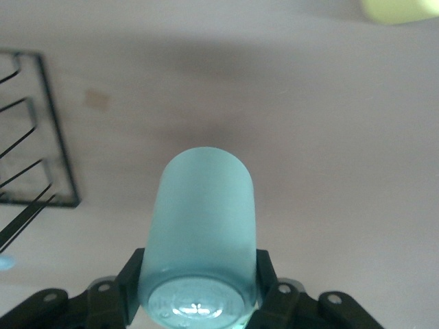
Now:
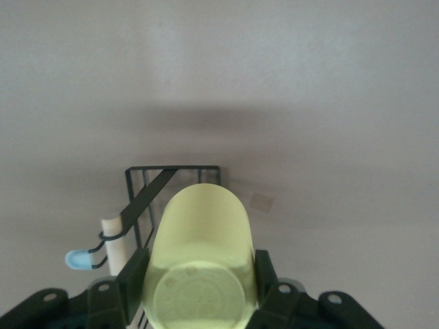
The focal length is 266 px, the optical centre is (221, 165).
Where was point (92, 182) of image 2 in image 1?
out of view
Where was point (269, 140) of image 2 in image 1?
[92, 24]
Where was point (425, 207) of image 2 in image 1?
[261, 114]
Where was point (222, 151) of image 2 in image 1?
[40, 34]
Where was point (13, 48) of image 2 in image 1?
out of view
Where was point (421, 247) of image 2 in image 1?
[258, 155]
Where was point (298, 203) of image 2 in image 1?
[134, 103]
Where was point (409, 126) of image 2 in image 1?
[241, 20]
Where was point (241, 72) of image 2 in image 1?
out of view
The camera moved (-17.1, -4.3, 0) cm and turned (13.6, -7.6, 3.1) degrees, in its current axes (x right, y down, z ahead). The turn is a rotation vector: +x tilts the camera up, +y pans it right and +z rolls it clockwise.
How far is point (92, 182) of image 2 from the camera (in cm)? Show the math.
Match in image 1: out of view, so can't triangulate
Depth ≈ 38.6 cm
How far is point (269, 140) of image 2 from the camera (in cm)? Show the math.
Match in image 1: (92, 24)
Lens distortion: small
Without the rotation = (92, 24) rotated by (-13.6, 7.6, -3.1) degrees = (137, 107)
Parallax in x = 137 - 269 = -132 px
Pixels from centre = 137 - 221 = -84 px
Depth = (focal length * move right - pixels from centre * move ahead) / parallax = (266 * (-17.1) - (-84) * 0) / (-132) = (-4548.6 - 0) / (-132) = -4548.6 / (-132) = 34.5 cm
